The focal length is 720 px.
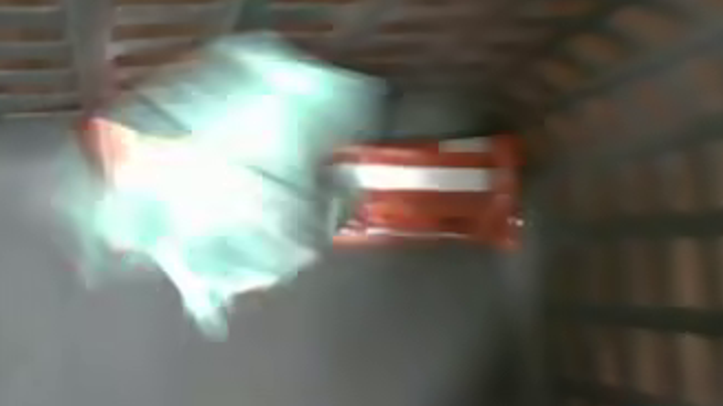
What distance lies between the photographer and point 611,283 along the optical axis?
0.29 meters

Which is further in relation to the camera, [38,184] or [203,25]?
[38,184]

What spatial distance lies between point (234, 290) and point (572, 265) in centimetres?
14.7

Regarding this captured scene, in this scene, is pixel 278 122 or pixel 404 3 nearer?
pixel 404 3

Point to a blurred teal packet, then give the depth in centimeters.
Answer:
(217, 179), 27.6 centimeters

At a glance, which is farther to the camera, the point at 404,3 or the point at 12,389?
the point at 12,389

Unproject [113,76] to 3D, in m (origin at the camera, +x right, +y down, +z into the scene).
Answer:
(-0.079, -0.040, 0.238)

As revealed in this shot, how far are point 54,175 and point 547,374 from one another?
230mm

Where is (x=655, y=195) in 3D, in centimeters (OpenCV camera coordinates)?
(11.2, -0.3, 26.6)

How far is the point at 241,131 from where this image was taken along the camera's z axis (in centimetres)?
27.9

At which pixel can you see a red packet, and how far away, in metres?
[426, 197], 0.309 metres

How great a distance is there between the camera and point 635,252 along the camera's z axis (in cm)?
27.9

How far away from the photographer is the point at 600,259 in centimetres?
29.8

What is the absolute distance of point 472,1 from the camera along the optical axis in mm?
208

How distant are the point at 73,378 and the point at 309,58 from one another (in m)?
0.15

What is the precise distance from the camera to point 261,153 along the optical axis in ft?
0.93

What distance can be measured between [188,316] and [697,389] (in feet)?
0.64

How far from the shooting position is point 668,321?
0.27m

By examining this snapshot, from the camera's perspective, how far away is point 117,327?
0.28 m
